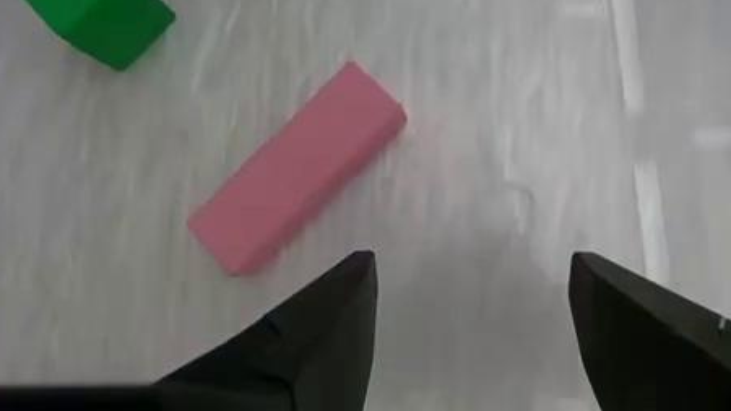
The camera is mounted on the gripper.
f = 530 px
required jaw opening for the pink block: 2.6 cm
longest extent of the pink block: 7.3 cm
